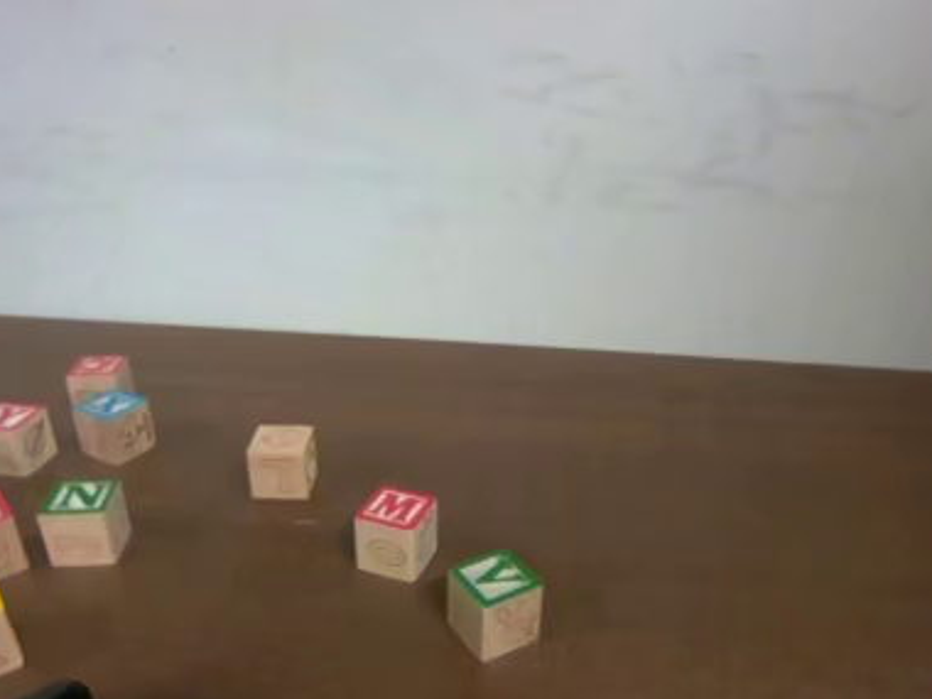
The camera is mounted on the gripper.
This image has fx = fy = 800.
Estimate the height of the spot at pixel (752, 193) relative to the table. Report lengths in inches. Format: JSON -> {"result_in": 5.0}
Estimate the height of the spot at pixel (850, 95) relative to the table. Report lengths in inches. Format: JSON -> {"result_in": 7.7}
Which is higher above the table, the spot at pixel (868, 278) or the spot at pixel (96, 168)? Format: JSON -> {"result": "spot at pixel (96, 168)"}
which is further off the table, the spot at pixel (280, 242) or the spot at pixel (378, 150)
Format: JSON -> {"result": "spot at pixel (378, 150)"}
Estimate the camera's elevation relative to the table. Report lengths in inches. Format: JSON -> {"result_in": 9.8}
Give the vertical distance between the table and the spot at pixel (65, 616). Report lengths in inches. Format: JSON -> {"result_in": 0.0}
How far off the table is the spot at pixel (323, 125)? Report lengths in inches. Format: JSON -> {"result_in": 6.2}
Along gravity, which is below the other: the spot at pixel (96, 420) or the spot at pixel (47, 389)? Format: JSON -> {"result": "spot at pixel (47, 389)"}
